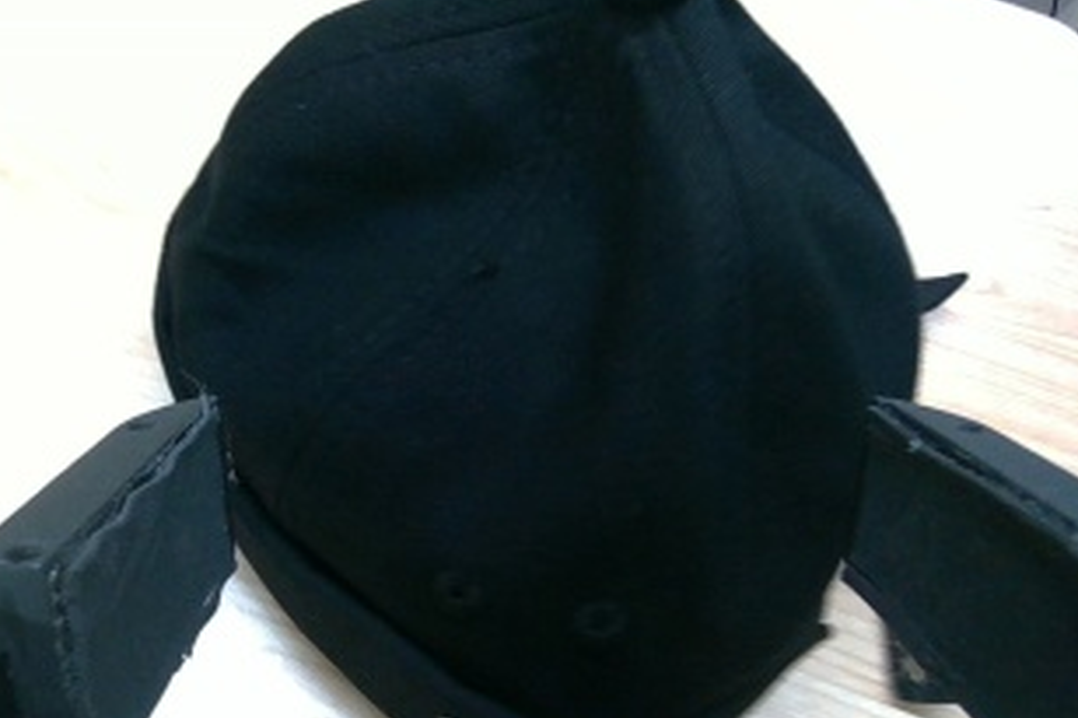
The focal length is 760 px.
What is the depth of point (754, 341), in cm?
11.8
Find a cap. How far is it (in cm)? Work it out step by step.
Pixel: (540, 306)
Opposite edges: (271, 64), (818, 612)
Apparent span = √((818 − 271)² + (612 − 64)²) = 774 px
Physical span ≈ 14.3 cm
Depth = focal length × physical span ÷ apparent span = 760 × 14.3 ÷ 774 = 14.0 cm
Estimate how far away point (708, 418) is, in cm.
11.8
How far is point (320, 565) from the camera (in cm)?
15.1
